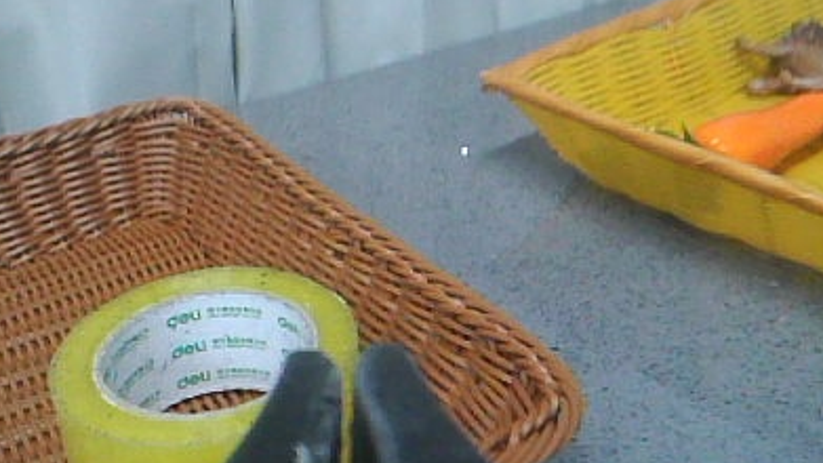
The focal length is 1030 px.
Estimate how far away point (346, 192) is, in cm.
61.0
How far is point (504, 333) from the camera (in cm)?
36.4
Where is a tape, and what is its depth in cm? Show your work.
Position in the image: (190, 335)
Edge pixels: (68, 462), (332, 293)
Span in pixels = sqrt((332 - 68)^2 + (462 - 293)^2) = 313 px
True span: about 11.2 cm
Depth = focal length * true span / span in pixels = 1030 * 11.2 / 313 = 36.9 cm
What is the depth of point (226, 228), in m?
0.521
